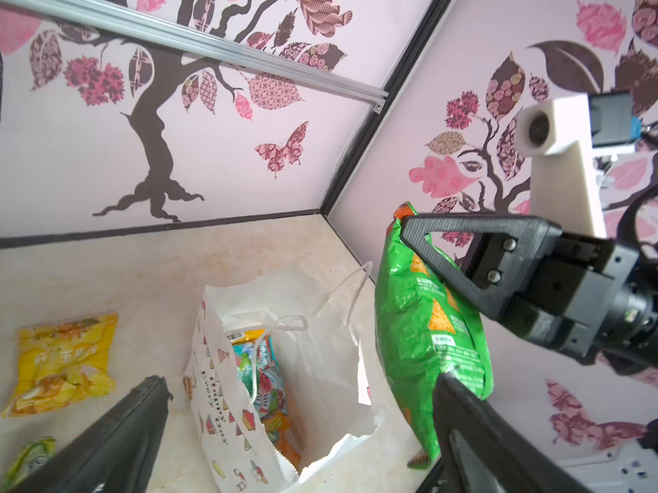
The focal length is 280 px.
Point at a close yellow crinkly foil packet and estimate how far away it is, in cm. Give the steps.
Position in the image: (63, 360)
Edges: (53, 325), (66, 405)
Apparent size = sqrt((66 - 53)^2 + (405 - 325)^2) = 81 px
Real size: about 12.6 cm
Distance from the camera = focal length * real size / apparent size = 280 * 12.6 / 81 = 43.6 cm
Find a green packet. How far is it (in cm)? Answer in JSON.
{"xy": [430, 332], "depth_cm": 15.5}
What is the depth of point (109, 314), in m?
0.499
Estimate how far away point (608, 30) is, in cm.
50.6
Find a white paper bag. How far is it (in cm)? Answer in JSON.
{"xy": [334, 423], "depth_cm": 39.1}
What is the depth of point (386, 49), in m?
0.745
